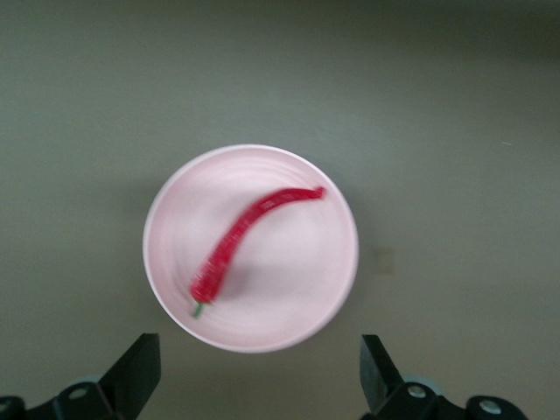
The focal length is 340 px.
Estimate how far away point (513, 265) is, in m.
0.360
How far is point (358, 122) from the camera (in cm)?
33.5
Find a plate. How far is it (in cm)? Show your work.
Location: (324, 289)
Edges: (175, 173), (326, 323)
Span in pixels = √((326 - 175)² + (323 - 173)²) = 213 px
Actual span ≈ 20.3 cm
Distance from the camera = focal length · actual span / span in pixels = 340 · 20.3 / 213 = 32.4 cm
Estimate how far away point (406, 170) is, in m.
0.342
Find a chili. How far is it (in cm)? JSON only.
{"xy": [234, 233], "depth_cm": 32.8}
